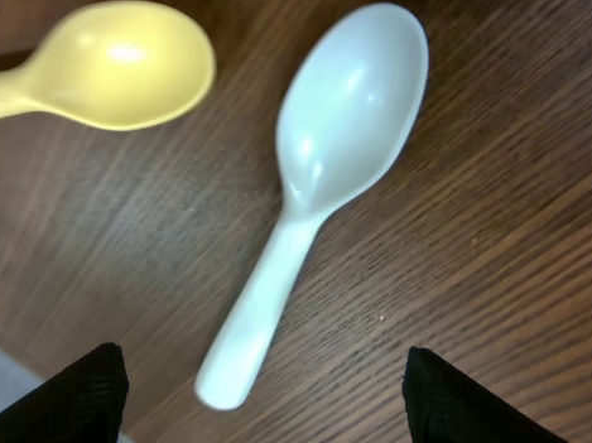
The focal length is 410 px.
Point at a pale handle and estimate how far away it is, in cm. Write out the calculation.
Pixel: (235, 356)
Opposite edges: (236, 300), (280, 320)
Apparent size = √((280 − 236)² + (320 − 300)²) = 48 px
True size ≈ 1.7 cm
Distance from the camera = focal length × true size ÷ apparent size = 410 × 1.7 ÷ 48 = 14.5 cm
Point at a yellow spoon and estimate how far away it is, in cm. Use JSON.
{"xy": [118, 72], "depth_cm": 11.1}
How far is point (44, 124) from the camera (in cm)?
13.3
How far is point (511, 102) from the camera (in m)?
0.10
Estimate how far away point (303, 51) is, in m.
0.11
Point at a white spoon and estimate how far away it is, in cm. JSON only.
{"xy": [352, 100], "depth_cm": 10.1}
